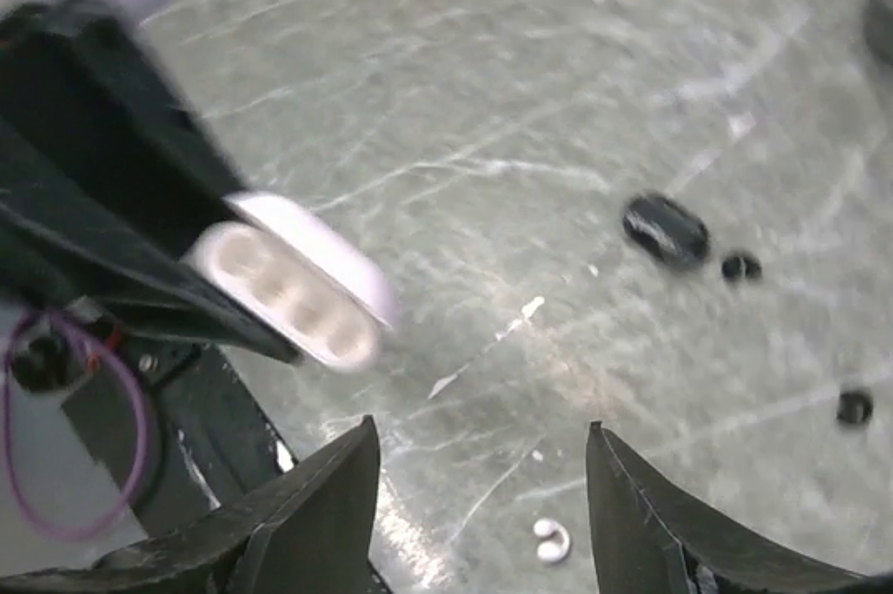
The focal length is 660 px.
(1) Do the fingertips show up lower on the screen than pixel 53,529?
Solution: no
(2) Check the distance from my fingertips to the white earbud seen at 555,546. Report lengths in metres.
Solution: 0.296
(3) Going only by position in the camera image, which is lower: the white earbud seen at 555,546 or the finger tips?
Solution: the white earbud seen at 555,546
